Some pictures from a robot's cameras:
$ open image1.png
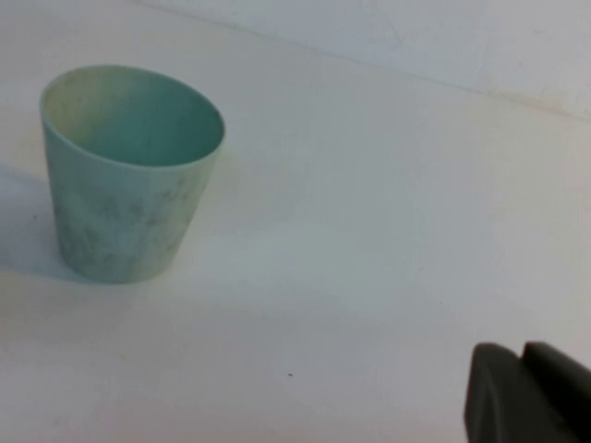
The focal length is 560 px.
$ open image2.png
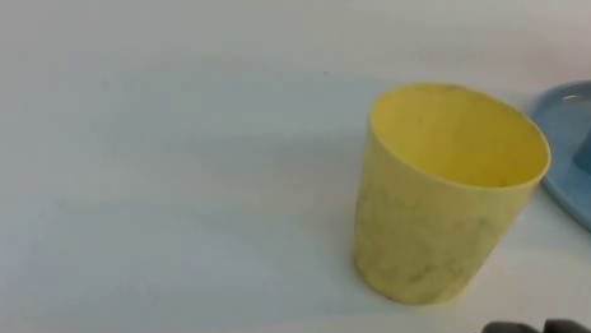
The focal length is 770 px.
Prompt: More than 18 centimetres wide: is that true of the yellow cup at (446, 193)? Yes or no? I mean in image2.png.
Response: No.

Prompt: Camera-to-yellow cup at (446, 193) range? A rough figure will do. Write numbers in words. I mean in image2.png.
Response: Thirty-two centimetres.

